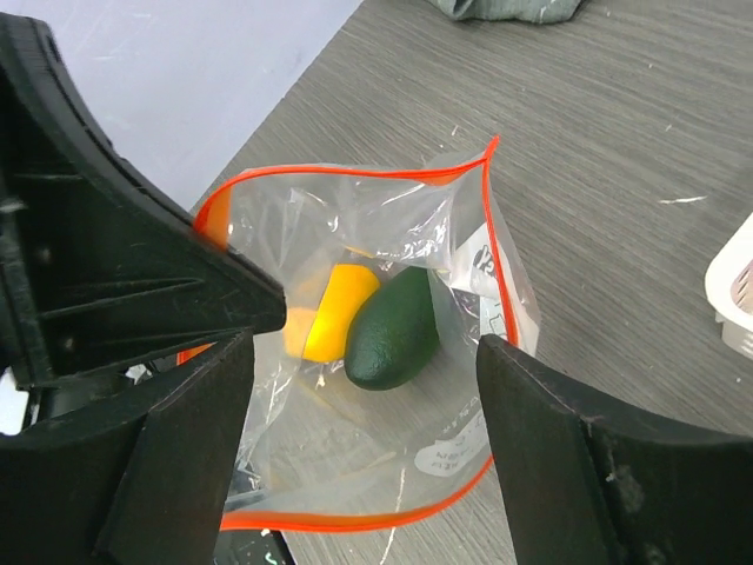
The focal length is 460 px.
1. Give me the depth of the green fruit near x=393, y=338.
30.7 cm
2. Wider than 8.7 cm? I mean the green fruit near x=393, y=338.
no
